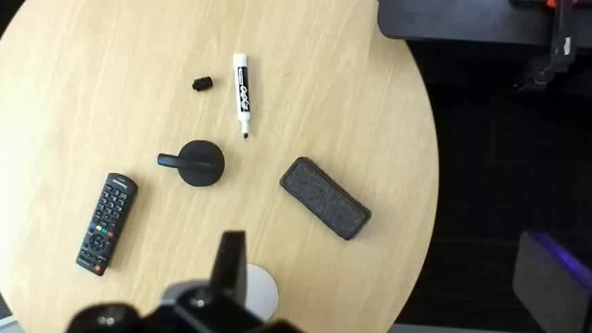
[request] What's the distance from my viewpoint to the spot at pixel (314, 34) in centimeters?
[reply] 70.2
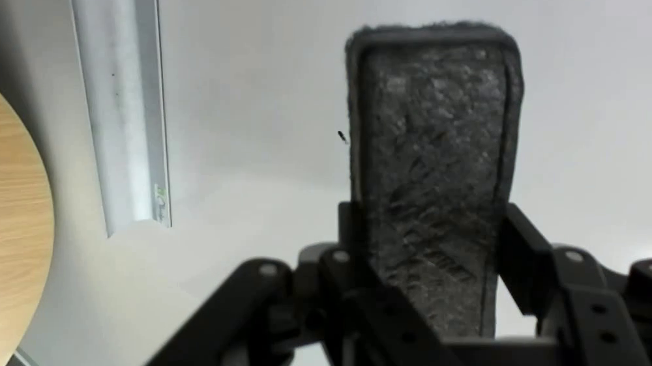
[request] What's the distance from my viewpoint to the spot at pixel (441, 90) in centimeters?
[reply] 12.9
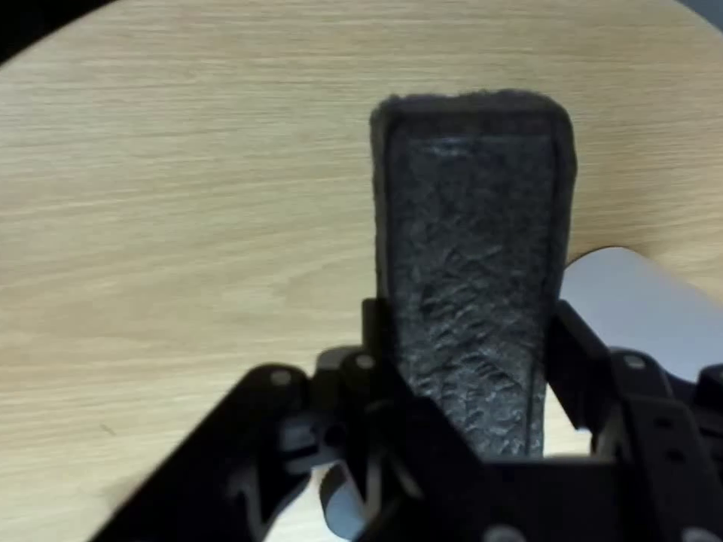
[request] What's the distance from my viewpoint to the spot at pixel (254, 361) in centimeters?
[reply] 33.0
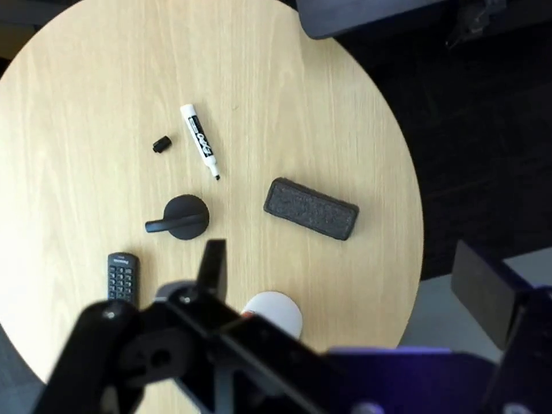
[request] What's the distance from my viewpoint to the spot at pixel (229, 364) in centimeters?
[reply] 9.1
